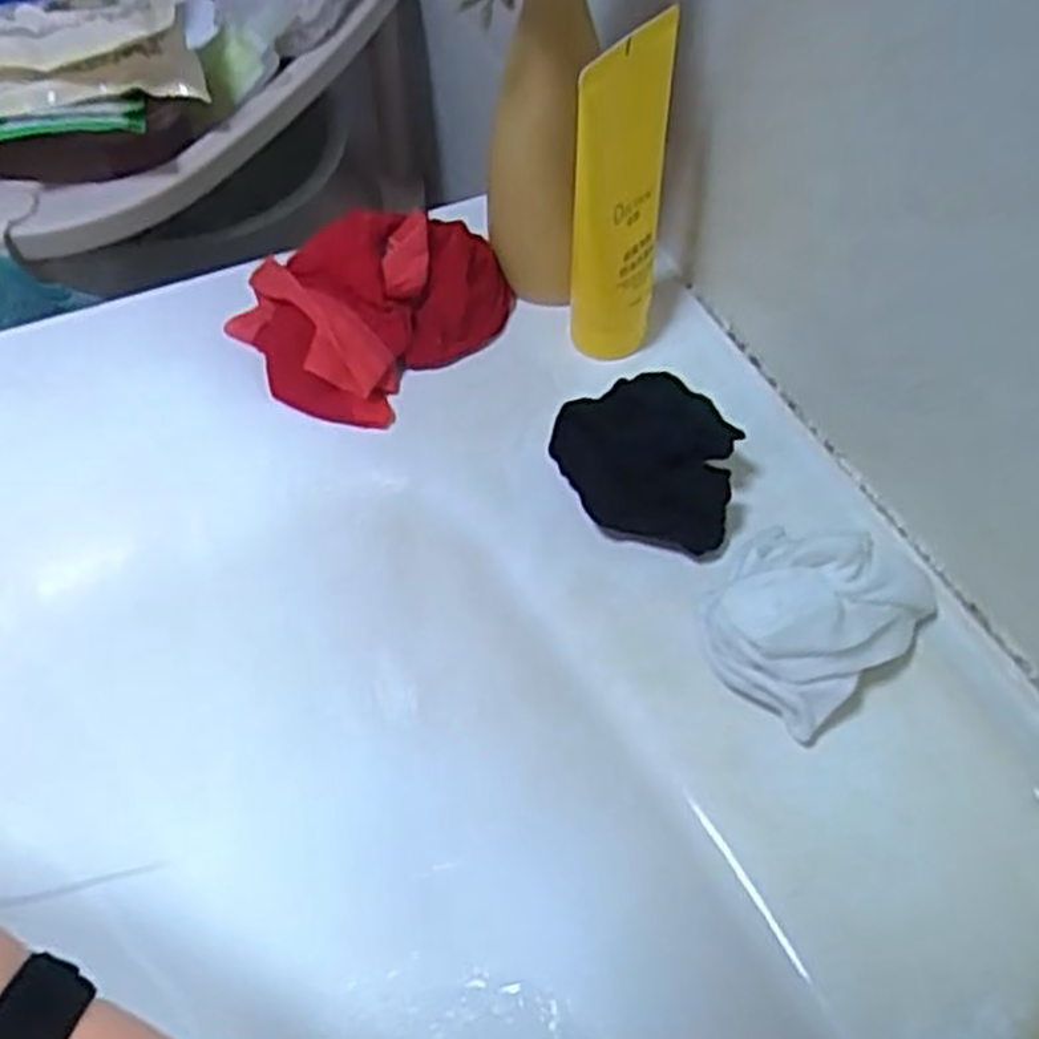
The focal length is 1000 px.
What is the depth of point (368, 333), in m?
0.462
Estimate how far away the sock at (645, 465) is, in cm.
43.3
